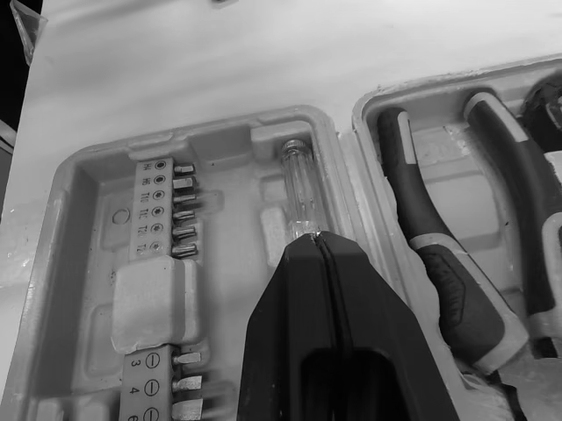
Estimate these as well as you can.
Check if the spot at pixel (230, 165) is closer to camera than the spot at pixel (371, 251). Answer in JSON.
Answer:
{"result": false}
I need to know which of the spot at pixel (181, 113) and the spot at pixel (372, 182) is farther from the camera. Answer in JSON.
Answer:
{"result": "spot at pixel (181, 113)"}
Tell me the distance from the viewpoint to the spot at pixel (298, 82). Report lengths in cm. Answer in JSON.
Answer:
{"result_cm": 18.3}
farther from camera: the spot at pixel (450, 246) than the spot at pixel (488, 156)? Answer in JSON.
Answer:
{"result": false}
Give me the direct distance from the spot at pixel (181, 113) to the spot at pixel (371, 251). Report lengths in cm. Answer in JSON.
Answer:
{"result_cm": 12.6}
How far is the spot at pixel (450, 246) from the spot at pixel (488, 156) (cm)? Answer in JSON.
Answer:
{"result_cm": 4.8}
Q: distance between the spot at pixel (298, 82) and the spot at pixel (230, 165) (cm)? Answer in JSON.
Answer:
{"result_cm": 6.5}
